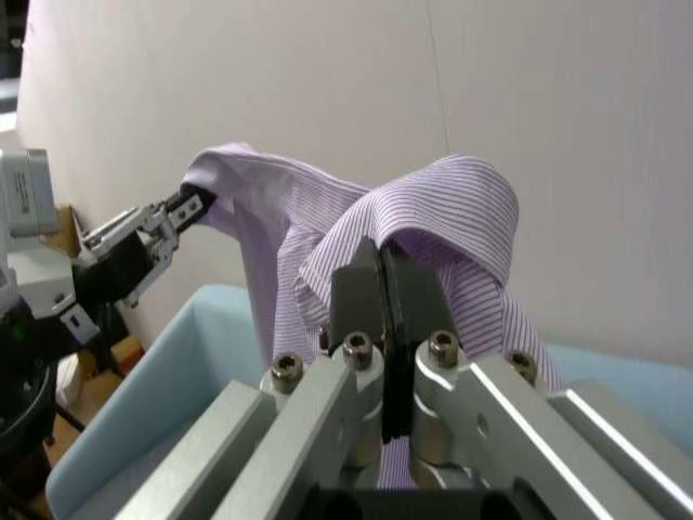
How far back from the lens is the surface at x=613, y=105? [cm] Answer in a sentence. The surface at x=613, y=105 sits 41.3 centimeters from the camera.
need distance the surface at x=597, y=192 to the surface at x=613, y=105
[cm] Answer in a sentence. The real-world distance between the surface at x=597, y=192 and the surface at x=613, y=105 is approximately 7.9 centimeters.
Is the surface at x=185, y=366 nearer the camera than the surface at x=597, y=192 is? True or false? False.
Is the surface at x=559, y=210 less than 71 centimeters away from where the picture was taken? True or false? True.
